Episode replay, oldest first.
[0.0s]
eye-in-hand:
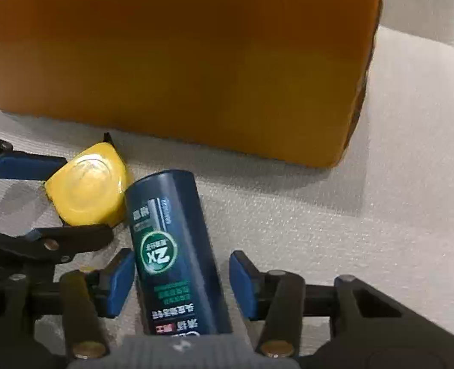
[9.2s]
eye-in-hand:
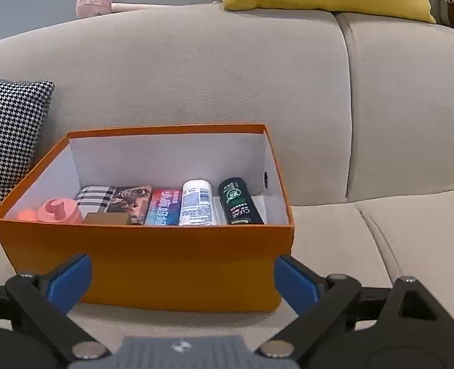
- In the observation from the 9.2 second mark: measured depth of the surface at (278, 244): 26.4 cm
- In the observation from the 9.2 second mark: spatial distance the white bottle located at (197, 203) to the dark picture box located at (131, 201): 9.6 cm
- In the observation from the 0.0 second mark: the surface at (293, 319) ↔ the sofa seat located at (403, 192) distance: 12.8 cm
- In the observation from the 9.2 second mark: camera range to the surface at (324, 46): 42.9 cm
